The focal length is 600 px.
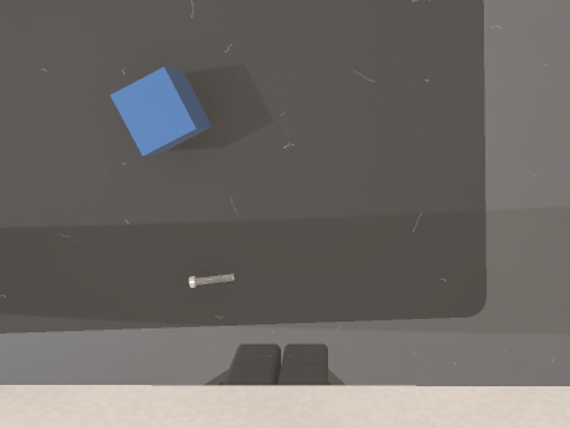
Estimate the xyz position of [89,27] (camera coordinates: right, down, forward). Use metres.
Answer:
(-0.128, -0.123, 0.394)

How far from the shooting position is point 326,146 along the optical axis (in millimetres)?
397

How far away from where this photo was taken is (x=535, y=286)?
40.4 centimetres

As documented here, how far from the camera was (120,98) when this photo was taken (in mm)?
349

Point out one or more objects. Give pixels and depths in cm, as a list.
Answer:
- bolt (210, 280): 41.1 cm
- block (160, 111): 34.9 cm

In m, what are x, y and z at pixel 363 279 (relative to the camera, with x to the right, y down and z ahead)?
(0.054, 0.044, 0.410)

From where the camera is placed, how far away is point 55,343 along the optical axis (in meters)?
0.432

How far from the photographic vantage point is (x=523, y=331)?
0.410 m

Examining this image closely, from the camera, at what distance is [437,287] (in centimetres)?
40.8

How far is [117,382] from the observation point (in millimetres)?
434

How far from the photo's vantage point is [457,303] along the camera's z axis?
0.409 meters
